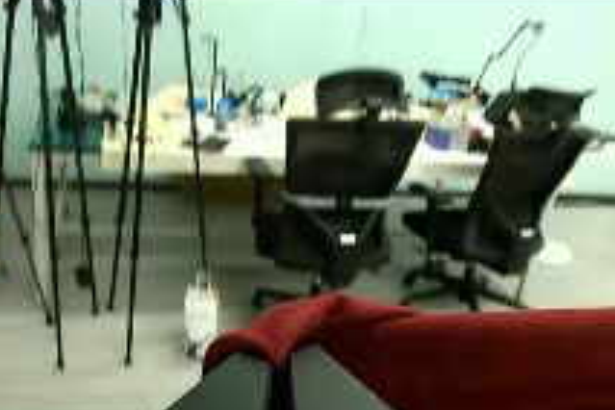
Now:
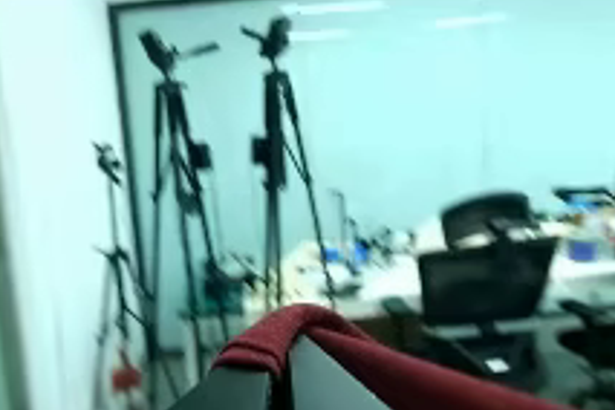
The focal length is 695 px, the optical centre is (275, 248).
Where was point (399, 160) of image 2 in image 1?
[281, 14]
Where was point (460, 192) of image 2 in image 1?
[336, 59]
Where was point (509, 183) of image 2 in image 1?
[384, 58]
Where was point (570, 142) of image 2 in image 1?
[448, 28]
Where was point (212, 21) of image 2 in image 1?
out of view
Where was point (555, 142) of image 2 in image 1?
[435, 25]
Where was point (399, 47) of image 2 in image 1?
out of view
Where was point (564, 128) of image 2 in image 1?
[445, 12]
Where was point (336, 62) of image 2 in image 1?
out of view
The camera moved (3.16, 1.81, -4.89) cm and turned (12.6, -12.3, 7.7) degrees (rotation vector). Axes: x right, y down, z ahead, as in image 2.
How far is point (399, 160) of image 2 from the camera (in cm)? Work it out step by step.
In image 1: (281, 14)
Lens distortion: small
Without the rotation = (281, 14) rotated by (-12.6, 12.3, -7.7) degrees = (408, 163)
Disparity in x = 408 − 399 = 9 px, too small to triangulate
Estimated depth ≈ 319.9 cm
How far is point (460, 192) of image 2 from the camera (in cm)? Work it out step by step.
In image 1: (336, 59)
Lens distortion: small
Without the rotation = (336, 59) rotated by (-12.6, 12.3, -7.7) degrees = (470, 196)
Disparity in x = 470 − 460 = 10 px
Pixels from centre = 470 − 275 = 195 px
Depth = (focal length × move right − pixels from centre × move ahead) / disparity = (695 × 3.16 − 195 × (-4.89)) / 10 = (2196.2 − (-953.55)) / 10 = 3149.75 / 10 = 315.0 cm
